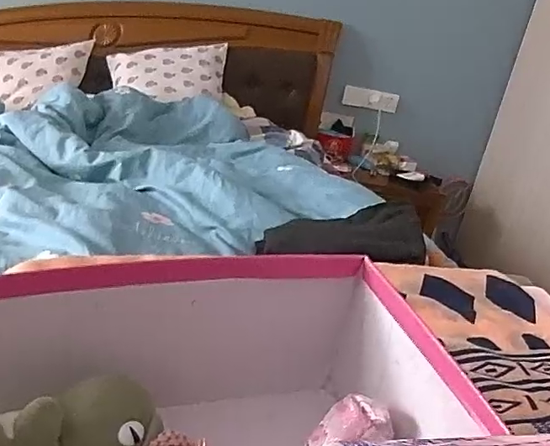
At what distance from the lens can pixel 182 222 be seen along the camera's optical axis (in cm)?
96.2

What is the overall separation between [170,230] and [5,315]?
2.117 ft

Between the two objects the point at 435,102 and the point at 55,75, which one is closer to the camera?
the point at 55,75

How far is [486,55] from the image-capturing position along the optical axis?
7.172ft

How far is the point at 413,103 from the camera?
88.21 inches

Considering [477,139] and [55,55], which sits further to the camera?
[477,139]

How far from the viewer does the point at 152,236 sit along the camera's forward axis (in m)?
0.852

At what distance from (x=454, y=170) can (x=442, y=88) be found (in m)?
0.420

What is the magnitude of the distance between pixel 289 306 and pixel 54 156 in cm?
99.7

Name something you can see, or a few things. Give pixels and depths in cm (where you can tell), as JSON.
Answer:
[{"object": "bed", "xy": [88, 182]}, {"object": "green plush frog", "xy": [45, 443], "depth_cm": 21.4}]

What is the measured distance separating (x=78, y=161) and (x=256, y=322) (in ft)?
3.056

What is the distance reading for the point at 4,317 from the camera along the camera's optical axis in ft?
0.839

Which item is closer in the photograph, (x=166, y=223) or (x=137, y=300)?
(x=137, y=300)

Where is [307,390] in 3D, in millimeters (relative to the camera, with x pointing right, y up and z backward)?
(21, -114, -343)

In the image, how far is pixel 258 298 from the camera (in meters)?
0.300

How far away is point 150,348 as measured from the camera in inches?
11.52

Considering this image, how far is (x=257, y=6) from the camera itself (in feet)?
6.488

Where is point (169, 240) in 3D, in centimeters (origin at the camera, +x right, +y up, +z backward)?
(-17.6, -2.2, -86.3)
